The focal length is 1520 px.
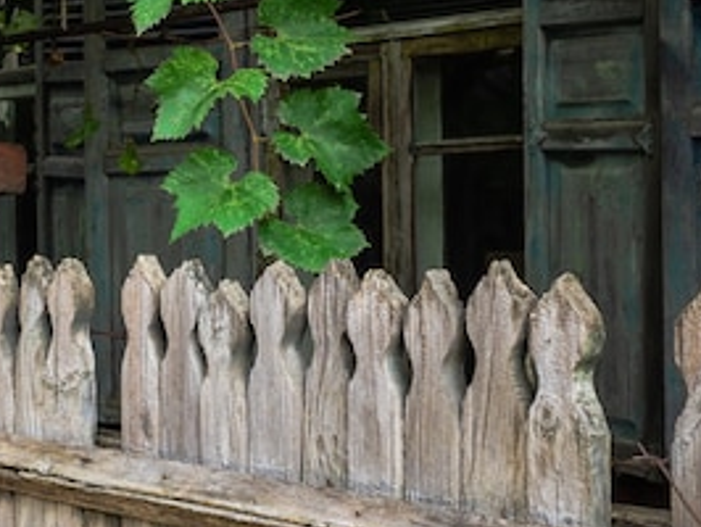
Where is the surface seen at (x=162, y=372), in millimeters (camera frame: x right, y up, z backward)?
(-258, -150, -2068)

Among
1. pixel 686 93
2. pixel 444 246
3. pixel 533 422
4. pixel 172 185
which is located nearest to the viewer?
pixel 533 422

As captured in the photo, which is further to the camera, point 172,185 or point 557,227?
point 557,227

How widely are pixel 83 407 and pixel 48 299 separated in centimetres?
18

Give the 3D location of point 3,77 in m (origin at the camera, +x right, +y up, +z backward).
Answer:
(-1.28, 0.69, -5.52)

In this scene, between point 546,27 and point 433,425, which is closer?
point 433,425

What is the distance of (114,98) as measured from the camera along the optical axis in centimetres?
514

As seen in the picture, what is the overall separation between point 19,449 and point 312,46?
0.72m

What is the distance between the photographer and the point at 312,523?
1795 mm

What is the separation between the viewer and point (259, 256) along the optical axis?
4.77 meters

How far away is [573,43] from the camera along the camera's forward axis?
169 inches

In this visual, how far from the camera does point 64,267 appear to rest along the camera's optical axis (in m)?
2.22

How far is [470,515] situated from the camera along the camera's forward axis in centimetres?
167

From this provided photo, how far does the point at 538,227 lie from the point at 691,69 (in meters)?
0.60

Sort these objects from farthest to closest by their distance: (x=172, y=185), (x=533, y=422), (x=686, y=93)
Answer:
(x=686, y=93), (x=172, y=185), (x=533, y=422)

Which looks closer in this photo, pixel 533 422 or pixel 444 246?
pixel 533 422

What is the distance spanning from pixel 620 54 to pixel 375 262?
1.16 meters

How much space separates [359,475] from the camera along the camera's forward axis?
1804 mm

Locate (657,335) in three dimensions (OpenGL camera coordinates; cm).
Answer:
(81, -19, -409)

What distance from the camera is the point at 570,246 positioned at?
14.0ft

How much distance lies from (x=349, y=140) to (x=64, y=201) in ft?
11.0

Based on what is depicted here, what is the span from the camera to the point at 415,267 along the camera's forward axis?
16.2 feet

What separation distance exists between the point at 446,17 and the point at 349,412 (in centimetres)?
314
